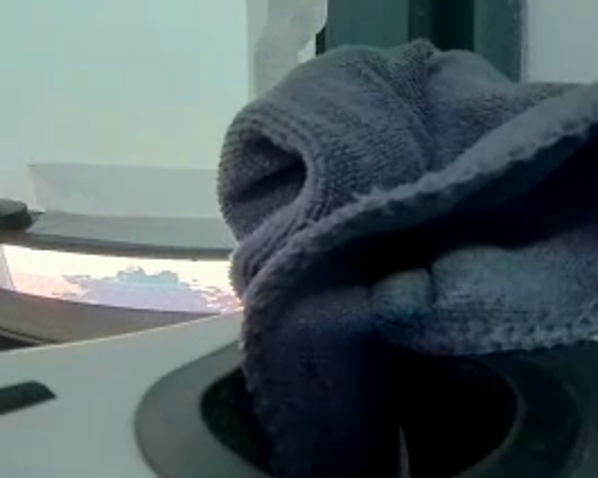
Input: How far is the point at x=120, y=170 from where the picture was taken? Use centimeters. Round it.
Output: Maybe 34 centimeters.
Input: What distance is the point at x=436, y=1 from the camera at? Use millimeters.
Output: The depth is 99 millimeters.
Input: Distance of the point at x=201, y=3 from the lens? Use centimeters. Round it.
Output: Roughly 25 centimeters from the viewpoint.
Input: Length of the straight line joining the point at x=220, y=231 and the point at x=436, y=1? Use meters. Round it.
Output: They're about 0.30 meters apart.
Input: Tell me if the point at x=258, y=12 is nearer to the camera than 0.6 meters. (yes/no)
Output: Yes.
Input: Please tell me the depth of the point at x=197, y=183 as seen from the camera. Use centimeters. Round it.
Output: That's 35 centimeters.
